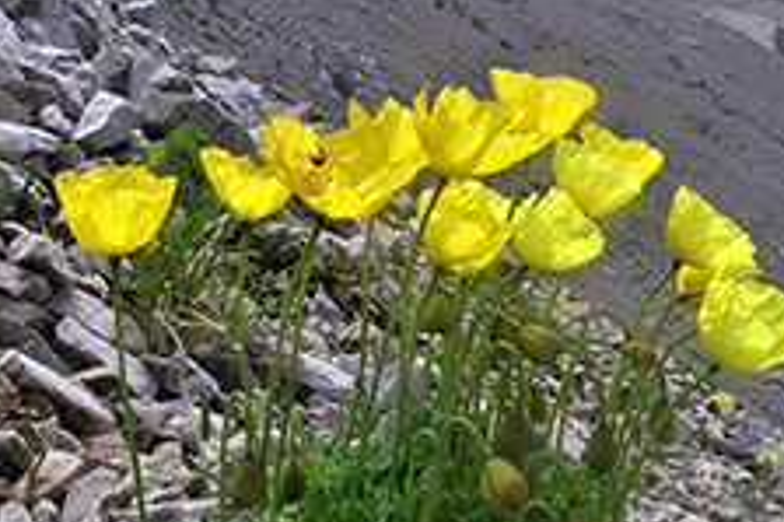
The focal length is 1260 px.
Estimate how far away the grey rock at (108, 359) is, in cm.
87.7
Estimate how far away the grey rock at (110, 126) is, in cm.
117.8
